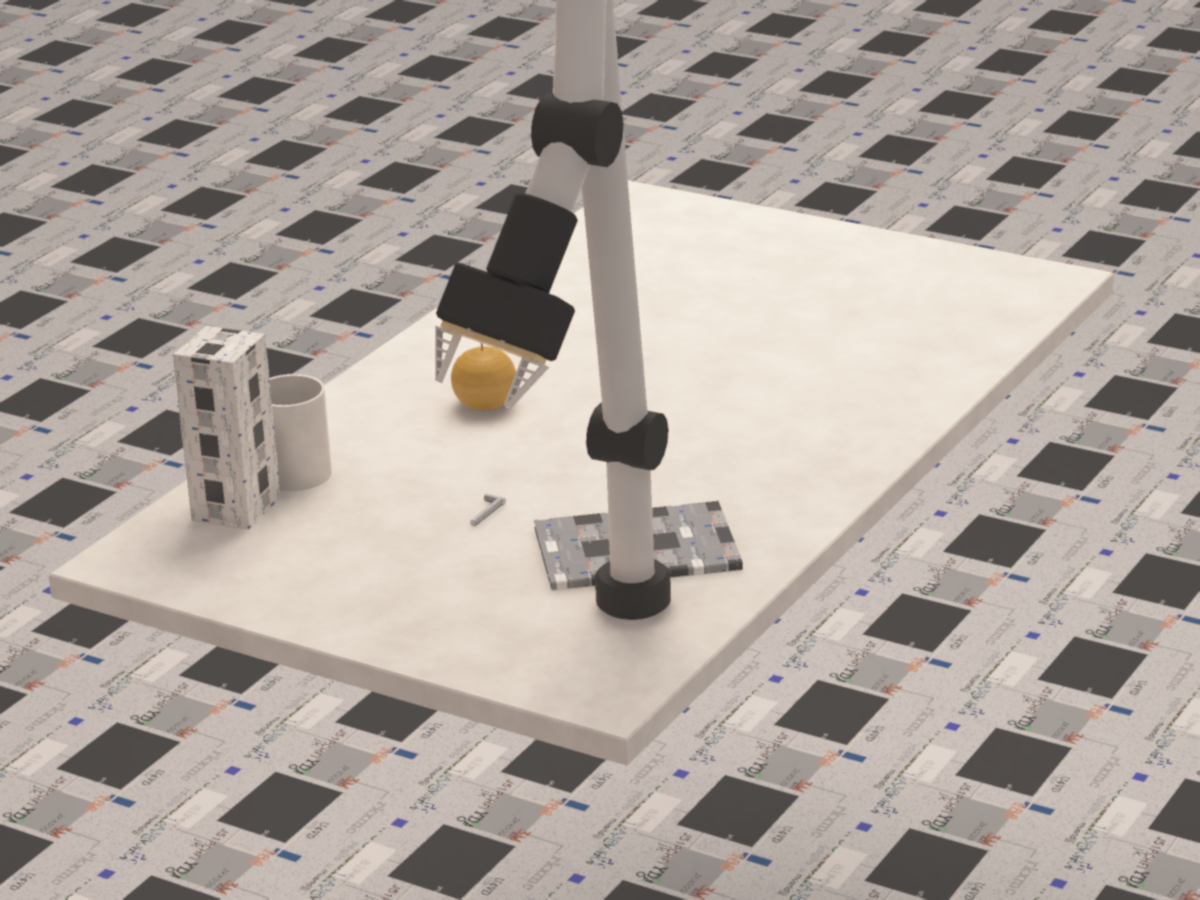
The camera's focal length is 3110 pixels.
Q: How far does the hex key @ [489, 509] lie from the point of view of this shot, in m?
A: Depth: 3.26 meters.
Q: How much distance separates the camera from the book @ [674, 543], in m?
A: The camera is 3.17 meters from the book @ [674, 543].
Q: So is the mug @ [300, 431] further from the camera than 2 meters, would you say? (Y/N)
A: Y
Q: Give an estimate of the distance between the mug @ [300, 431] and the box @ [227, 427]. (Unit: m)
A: 0.12 meters or so.
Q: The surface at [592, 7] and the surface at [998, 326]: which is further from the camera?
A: It would be the surface at [998, 326].
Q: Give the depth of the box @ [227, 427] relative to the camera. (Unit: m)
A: Close to 3.20 meters.
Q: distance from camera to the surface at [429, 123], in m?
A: Somewhere near 6.84 meters.
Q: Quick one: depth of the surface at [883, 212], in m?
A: Depth: 6.30 meters.
